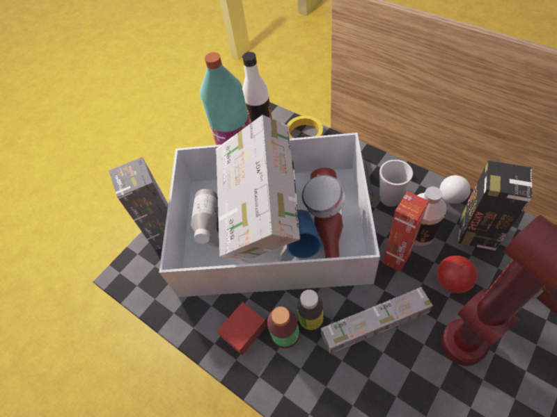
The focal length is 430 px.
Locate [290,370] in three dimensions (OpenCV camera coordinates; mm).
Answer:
(22, 297, 782)

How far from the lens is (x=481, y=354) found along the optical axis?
2.408ft

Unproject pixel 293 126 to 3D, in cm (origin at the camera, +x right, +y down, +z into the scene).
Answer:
(3.9, -21.1, 110.7)

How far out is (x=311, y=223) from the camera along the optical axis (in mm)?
862

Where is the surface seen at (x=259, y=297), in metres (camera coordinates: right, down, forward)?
(-0.039, 0.180, 0.867)

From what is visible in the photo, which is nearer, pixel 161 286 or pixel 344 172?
pixel 161 286

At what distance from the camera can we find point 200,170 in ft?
3.31

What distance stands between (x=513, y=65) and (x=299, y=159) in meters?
0.60

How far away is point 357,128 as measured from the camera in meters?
1.59

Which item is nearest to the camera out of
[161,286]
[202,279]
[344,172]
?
[202,279]

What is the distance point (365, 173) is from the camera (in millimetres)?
994

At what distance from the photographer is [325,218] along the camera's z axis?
881 millimetres

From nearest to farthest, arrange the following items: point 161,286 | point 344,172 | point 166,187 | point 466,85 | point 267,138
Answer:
1. point 267,138
2. point 161,286
3. point 344,172
4. point 466,85
5. point 166,187

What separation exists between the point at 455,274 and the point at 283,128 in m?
0.42

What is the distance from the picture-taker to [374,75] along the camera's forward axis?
1.36m

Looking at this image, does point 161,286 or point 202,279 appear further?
point 161,286

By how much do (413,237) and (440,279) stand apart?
0.11 m

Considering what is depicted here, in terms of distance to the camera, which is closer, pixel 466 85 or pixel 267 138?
pixel 267 138

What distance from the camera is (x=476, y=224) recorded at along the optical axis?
818 mm

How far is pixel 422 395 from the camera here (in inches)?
29.11

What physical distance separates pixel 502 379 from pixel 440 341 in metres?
0.11

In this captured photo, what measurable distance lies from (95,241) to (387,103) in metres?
1.28

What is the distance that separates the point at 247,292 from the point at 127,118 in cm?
162.1
